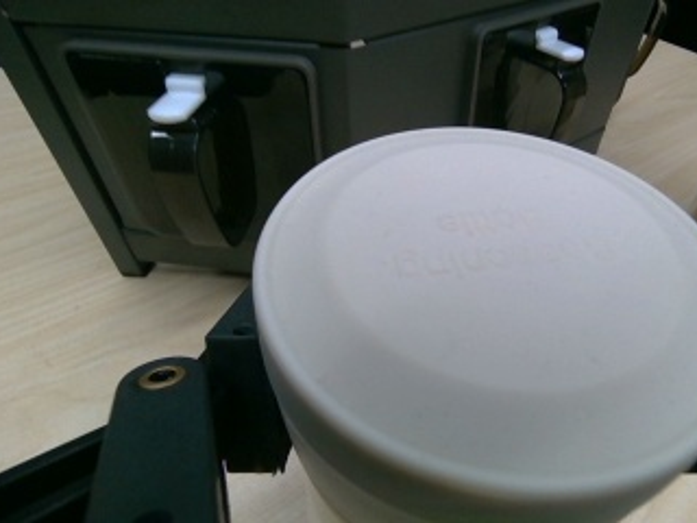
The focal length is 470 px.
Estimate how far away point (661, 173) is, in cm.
32.9
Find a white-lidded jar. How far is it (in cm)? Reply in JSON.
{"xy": [504, 321], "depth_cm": 6.8}
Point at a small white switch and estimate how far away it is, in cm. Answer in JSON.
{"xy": [184, 99], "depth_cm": 15.2}
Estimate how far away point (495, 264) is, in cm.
7.6
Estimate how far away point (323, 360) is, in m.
0.062
